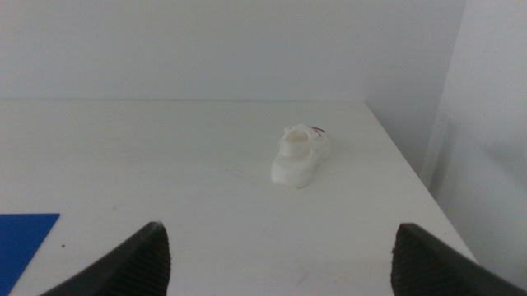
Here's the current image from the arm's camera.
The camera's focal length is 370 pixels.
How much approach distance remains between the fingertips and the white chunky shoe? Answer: 11.7 in
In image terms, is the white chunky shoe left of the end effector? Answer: no
